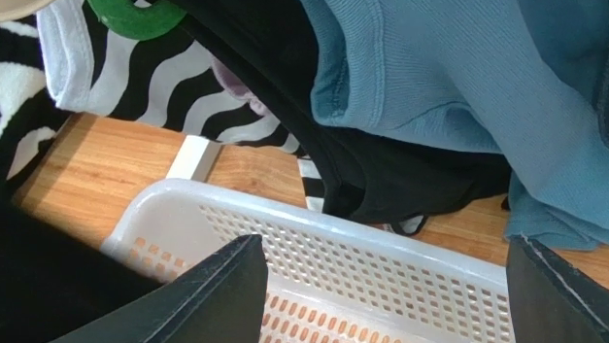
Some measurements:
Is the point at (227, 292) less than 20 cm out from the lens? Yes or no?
Yes.

